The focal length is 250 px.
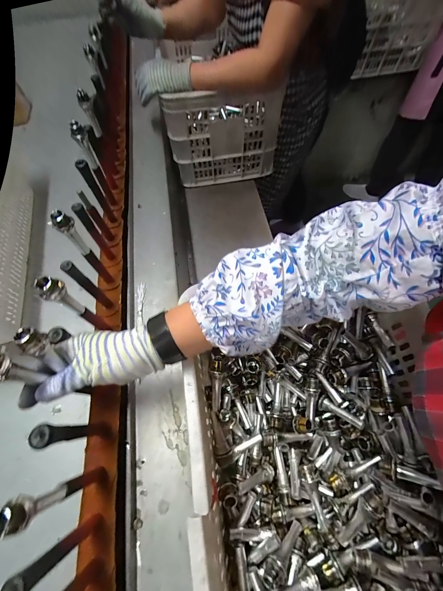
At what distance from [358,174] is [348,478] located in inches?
85.20

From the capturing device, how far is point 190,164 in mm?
866

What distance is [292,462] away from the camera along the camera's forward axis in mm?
409

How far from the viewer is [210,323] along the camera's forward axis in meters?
0.268

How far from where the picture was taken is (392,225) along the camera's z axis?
20.3cm

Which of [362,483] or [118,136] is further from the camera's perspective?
[118,136]

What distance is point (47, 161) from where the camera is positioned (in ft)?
2.636

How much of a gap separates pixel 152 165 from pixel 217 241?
0.325 metres

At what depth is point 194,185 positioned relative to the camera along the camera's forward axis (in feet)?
3.097

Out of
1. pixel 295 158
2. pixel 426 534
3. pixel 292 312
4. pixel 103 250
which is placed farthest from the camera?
pixel 295 158

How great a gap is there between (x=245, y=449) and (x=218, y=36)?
174.6 centimetres

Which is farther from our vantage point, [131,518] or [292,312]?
[131,518]

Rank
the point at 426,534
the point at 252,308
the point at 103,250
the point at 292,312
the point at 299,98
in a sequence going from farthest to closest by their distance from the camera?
the point at 299,98, the point at 103,250, the point at 426,534, the point at 292,312, the point at 252,308

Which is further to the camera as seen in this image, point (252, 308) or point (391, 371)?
point (391, 371)

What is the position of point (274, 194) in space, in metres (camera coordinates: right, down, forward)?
(0.228, -0.440, 1.091)

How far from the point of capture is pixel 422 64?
4.173ft

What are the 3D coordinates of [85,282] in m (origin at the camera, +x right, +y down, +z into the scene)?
(-0.213, -0.021, 0.392)

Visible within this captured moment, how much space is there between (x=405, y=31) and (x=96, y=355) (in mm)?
1974

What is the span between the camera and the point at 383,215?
21.4cm

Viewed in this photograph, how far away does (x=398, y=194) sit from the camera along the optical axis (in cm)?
21.3

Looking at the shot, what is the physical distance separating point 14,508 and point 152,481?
0.201 metres

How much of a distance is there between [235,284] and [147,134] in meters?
0.822

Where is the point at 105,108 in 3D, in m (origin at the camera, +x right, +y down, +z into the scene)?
(-0.316, -0.507, 0.681)
